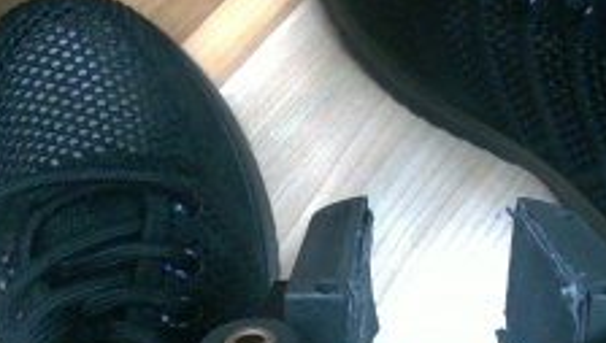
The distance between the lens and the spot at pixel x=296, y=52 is 10.2 inches.
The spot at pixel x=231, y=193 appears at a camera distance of 7.7 inches.
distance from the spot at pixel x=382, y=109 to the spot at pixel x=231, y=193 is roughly 3.3 inches
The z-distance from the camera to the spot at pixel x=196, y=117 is 8.0 inches.
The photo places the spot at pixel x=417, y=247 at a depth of 9.1 inches.
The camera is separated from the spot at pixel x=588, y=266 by 3.0 inches.
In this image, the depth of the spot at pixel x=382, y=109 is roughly 9.7 inches.
